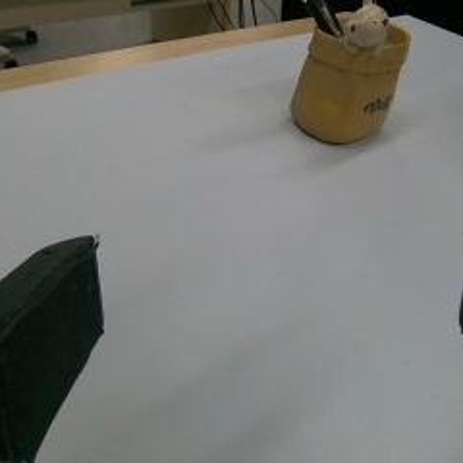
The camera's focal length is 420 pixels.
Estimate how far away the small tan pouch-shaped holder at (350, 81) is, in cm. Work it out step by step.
True span: about 7.3 cm
Edge pixels: (306, 66), (394, 93)
Span in the image = sqrt((394 - 306)^2 + (93 - 66)^2) = 92 px
Distance = focal length * true span / span in the image = 420 * 7.3 / 92 = 33.3 cm
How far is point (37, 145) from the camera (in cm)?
30.7
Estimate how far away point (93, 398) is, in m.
0.177
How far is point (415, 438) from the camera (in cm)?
17.5
